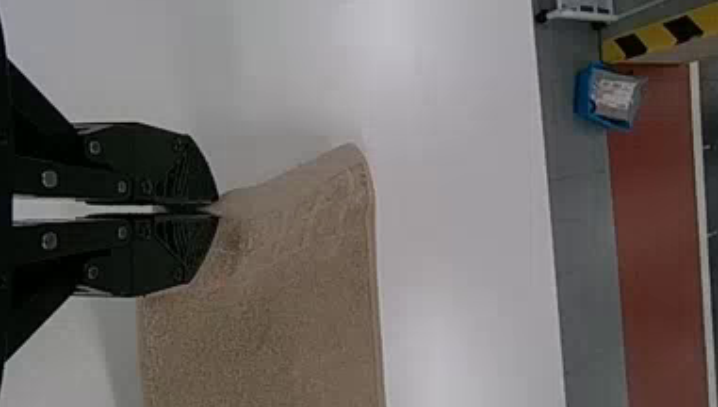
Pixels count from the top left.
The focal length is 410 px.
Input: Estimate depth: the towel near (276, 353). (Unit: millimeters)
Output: 280
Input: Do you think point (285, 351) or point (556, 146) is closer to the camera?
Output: point (285, 351)
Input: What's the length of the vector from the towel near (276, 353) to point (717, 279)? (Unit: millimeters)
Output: 3193
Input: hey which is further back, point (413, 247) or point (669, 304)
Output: point (669, 304)
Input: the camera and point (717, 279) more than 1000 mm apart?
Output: yes
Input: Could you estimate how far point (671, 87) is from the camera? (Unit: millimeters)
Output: 2216
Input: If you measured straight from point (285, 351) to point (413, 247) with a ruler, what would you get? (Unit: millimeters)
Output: 134
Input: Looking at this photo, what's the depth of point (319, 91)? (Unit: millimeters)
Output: 301
